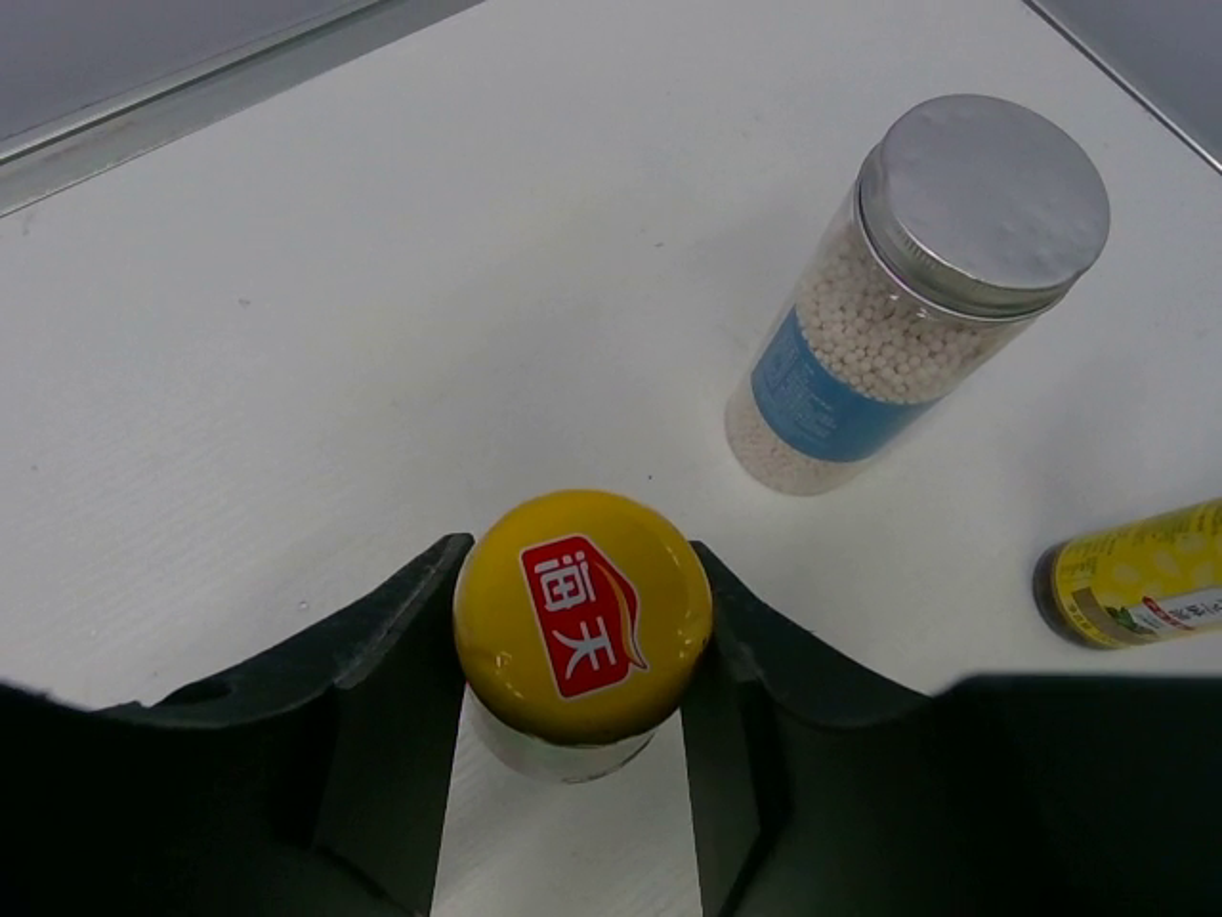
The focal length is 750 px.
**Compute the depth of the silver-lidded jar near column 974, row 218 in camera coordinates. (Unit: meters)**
0.168 m

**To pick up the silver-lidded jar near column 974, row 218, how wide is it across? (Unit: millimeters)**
53 mm

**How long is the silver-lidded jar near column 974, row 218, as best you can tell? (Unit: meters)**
0.152 m

